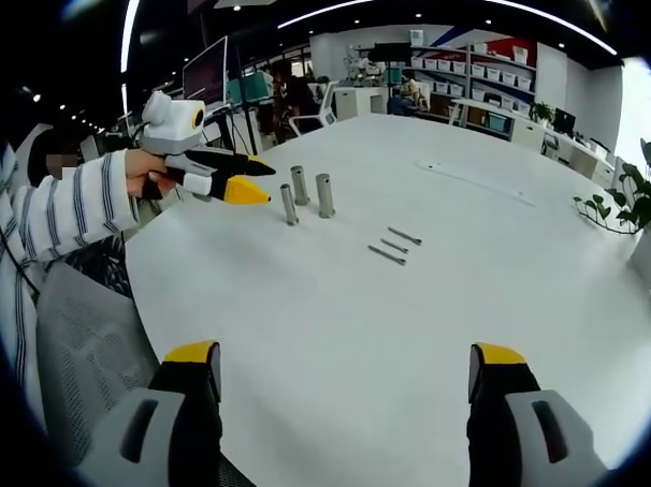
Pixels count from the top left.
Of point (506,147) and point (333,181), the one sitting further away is point (506,147).
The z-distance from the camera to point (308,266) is 27 centimeters.
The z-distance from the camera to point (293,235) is 32 centimeters.
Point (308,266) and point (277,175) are 30 centimeters apart.
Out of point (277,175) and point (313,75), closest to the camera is point (277,175).
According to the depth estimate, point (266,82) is 148 centimeters from the camera.
